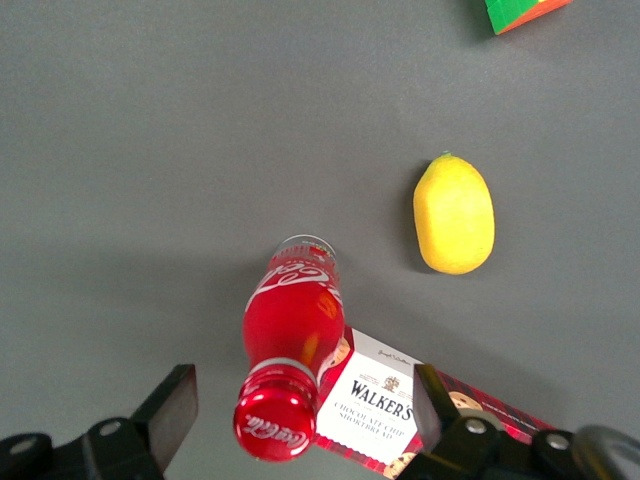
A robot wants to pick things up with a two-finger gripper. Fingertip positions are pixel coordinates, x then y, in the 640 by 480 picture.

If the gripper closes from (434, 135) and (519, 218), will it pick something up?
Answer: No

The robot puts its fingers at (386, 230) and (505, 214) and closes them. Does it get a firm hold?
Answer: Yes

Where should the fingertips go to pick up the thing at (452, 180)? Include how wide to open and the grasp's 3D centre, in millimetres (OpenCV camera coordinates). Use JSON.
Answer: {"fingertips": [[405, 170], [493, 248]], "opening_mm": 89, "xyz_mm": [91, -22, 278]}

